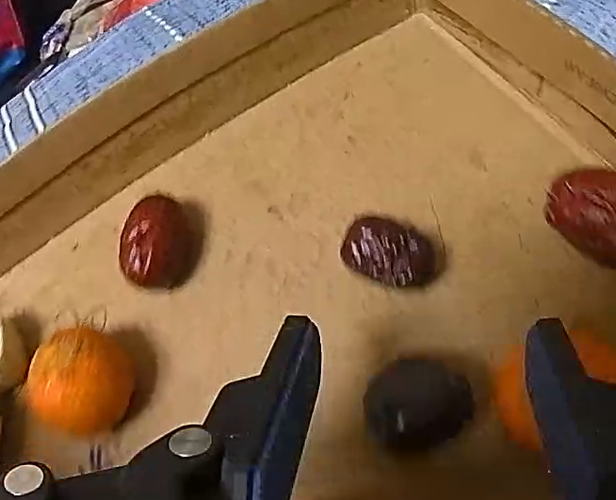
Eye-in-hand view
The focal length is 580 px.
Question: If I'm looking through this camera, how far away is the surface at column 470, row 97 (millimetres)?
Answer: Roughly 197 mm.

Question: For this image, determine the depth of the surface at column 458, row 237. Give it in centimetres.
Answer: Roughly 17.2 cm.

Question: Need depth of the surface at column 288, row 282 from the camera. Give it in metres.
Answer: Roughly 0.178 m.

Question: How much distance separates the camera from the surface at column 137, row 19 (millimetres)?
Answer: Roughly 249 mm.

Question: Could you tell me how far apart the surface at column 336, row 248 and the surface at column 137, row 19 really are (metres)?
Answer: Roughly 0.155 m.

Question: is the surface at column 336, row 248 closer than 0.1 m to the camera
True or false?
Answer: False.

